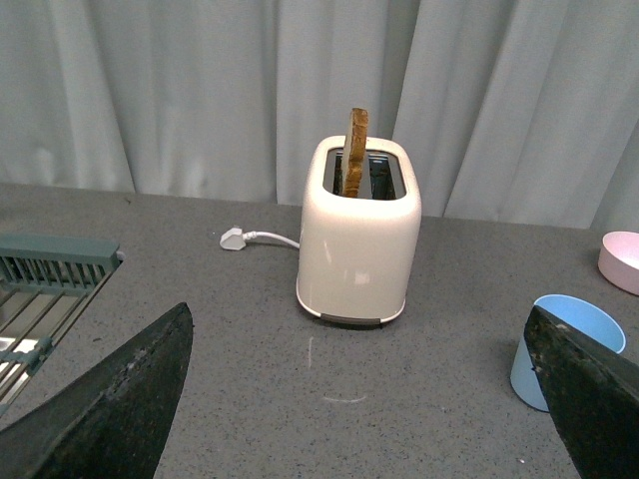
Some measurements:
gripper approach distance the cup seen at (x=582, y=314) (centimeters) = 23
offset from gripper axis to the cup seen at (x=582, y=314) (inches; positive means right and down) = (+10, +8)
